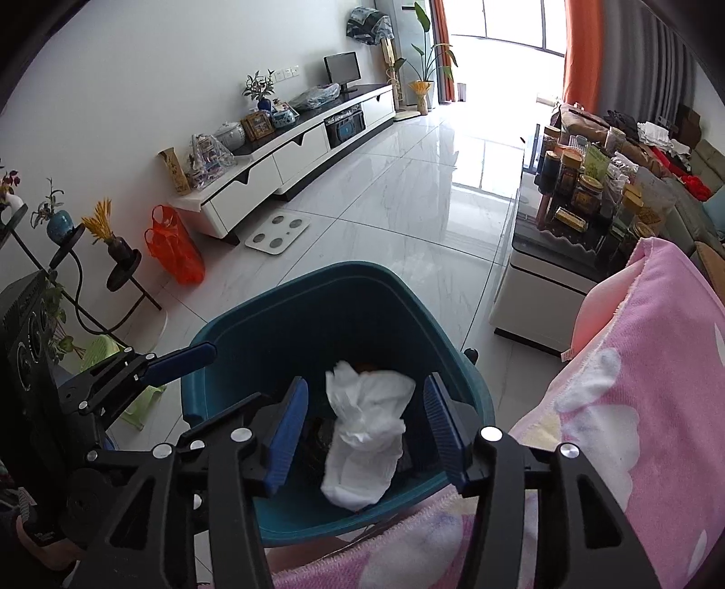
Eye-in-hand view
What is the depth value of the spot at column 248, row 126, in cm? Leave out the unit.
124.7
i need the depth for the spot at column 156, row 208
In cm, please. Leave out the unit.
107.5
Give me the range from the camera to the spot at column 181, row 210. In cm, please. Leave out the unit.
117.4
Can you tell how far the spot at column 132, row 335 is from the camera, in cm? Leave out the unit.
114.3
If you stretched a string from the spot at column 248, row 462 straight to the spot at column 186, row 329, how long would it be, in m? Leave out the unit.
1.298
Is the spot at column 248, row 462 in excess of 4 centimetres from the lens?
Yes
